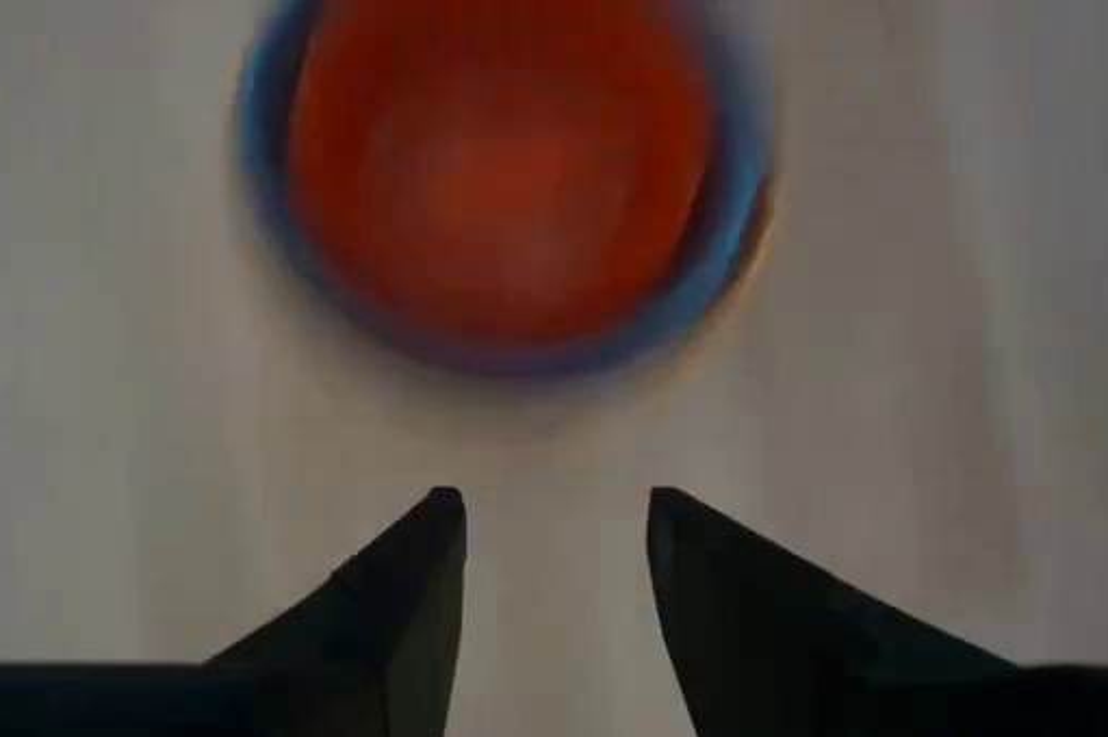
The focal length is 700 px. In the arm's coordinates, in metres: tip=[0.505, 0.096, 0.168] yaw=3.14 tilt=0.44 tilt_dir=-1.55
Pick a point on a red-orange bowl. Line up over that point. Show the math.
Red-orange bowl: at (497, 163)
Going straight down, the gripper lands at: (534, 483)
Gap right in the picture ~ -0.013 m
Gap up in the picture ~ 0.115 m
Picture right, in the arm's axes = (cos(yaw), sin(yaw)) = (cos(3.14), sin(3.14)) = (-1.000, 0.002)
Picture up, in the arm's axes = (-sin(yaw), cos(yaw)) = (-0.002, -1.000)
Move = gap right * picture right + gap up * picture up = -0.013 * (-1.000, 0.002) + 0.115 * (-0.002, -1.000) = (0.013, -0.115) m
New position = tip + move = (0.505, 0.096) + (0.013, -0.115) = (0.518, -0.019) m
Distance to move = sqrt(0.013**2 + (-0.115)**2) = 0.116 m
Lined up before the move (within 0.02 m)? 0.116 >= 0.02, so no
